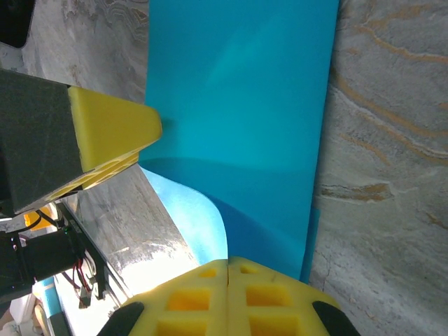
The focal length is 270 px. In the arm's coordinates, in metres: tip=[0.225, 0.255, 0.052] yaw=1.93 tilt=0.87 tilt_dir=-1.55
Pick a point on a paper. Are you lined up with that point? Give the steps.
Paper: at (238, 91)
Where the gripper would land if lowered vertically: (288, 240)
Gap right in the image: about -0.025 m
Gap up in the image: about 0.063 m
Image right, in the arm's axes = (cos(yaw), sin(yaw)) = (cos(1.93), sin(1.93)) = (-0.352, 0.936)
Image up, in the arm's axes = (-sin(yaw), cos(yaw)) = (-0.936, -0.352)
Move = gap right * image right + gap up * image up = -0.025 * (-0.352, 0.936) + 0.063 * (-0.936, -0.352) = (-0.050, -0.046) m
Goal = tip + move = (0.225, 0.255) + (-0.050, -0.046) = (0.175, 0.209) m
Length of the move = sqrt((-0.050)^2 + (-0.046)^2) = 0.068 m
Lined up (within 0.02 m)? 0.068 >= 0.02, so no
